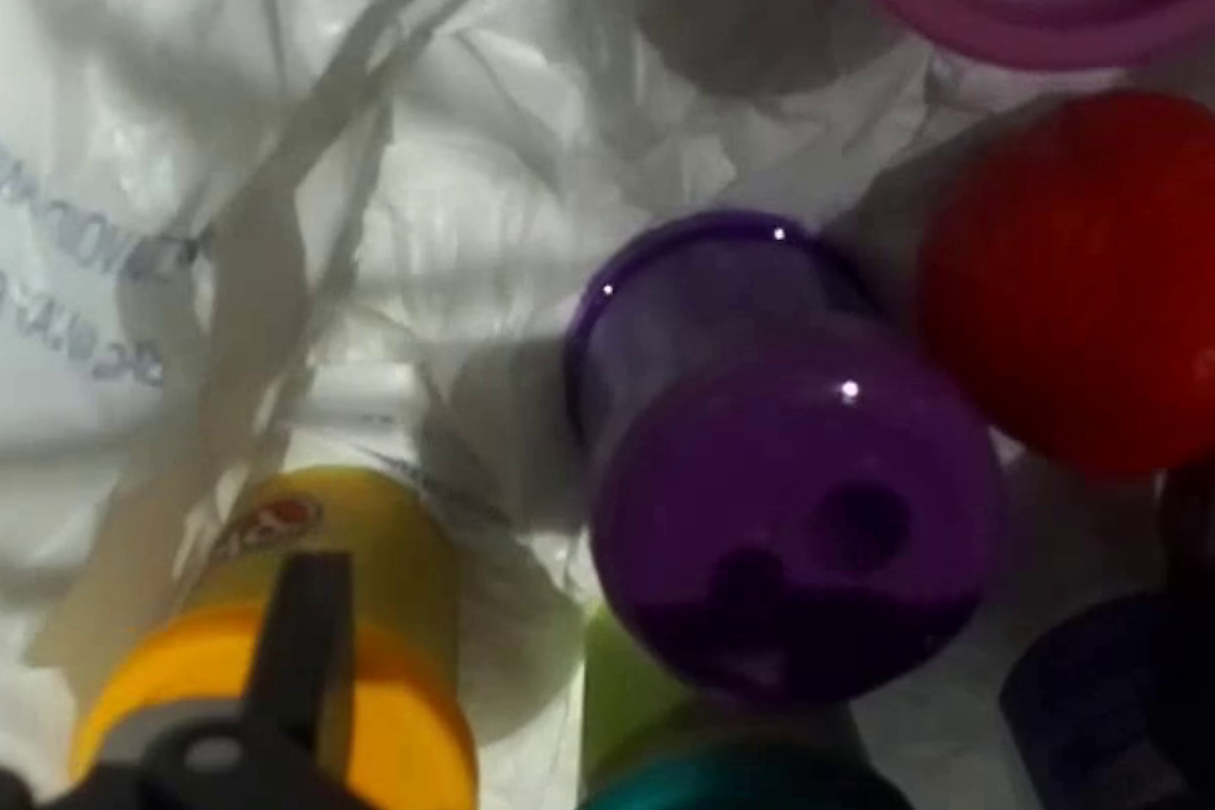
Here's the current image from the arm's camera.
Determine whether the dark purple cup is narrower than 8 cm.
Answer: Yes.
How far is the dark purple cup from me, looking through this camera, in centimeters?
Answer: 15.4
